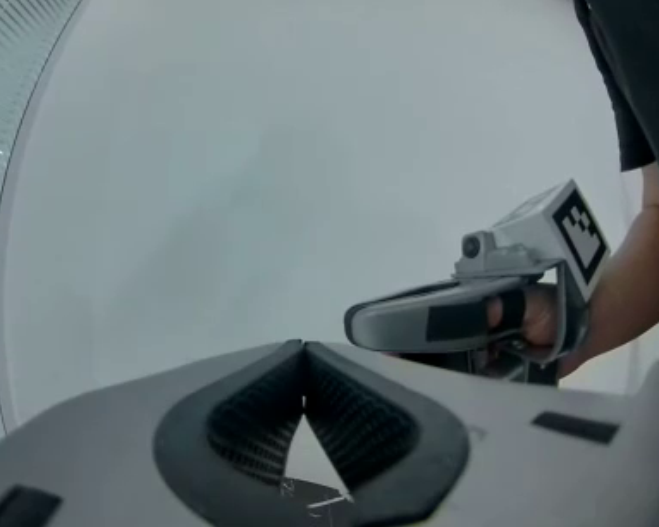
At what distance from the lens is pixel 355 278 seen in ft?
1.933

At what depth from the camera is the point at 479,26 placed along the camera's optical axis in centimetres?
65.7

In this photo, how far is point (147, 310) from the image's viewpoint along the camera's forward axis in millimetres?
547

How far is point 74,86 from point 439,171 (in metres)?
0.948

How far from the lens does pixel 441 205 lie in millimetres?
611

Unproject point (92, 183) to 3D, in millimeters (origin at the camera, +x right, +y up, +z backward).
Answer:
(-624, 185, -501)

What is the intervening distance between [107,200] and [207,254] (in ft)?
1.071

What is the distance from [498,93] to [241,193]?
0.841 m

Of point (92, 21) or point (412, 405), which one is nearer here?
point (412, 405)

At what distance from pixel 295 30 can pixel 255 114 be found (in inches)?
13.06

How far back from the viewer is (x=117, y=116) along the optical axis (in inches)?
20.36

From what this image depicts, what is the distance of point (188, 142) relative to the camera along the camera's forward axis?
546mm

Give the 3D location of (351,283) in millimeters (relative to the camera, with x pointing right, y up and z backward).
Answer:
(50, -45, -588)

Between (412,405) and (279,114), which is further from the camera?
(279,114)

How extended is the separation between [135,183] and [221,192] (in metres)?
0.243

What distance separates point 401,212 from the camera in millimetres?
599

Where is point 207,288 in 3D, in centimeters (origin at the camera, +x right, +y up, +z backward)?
(-27.5, -6.4, -55.9)

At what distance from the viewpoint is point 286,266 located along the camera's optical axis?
0.574 metres

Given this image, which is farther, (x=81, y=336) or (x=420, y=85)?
(x=420, y=85)

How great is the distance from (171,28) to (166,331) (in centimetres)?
92.5

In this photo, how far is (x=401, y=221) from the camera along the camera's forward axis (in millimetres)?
599
